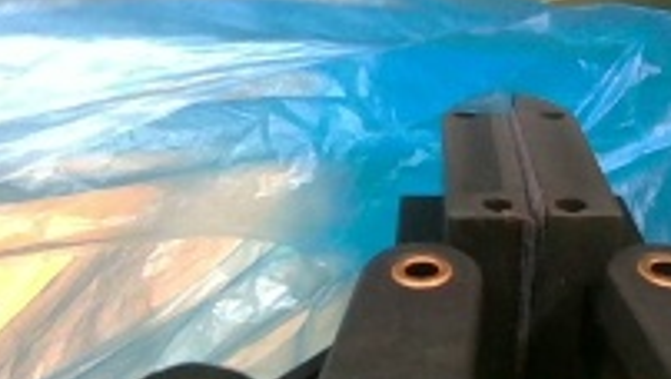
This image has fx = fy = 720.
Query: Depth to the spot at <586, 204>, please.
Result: ~7.8 centimeters
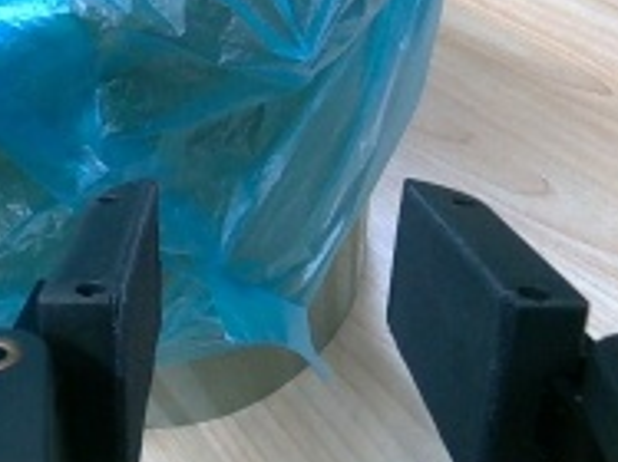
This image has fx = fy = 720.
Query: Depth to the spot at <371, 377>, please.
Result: ~27.2 centimeters
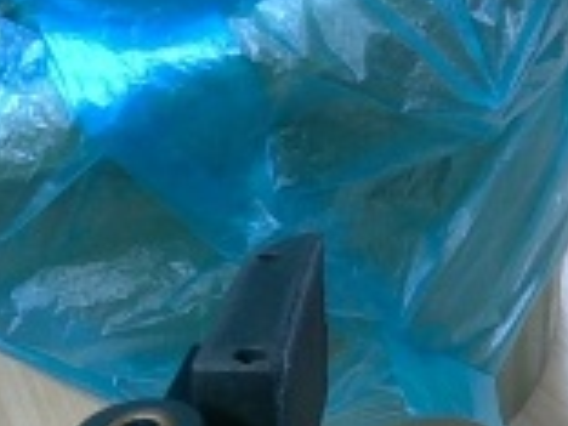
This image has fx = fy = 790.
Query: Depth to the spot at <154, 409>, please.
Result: ~7.2 centimeters
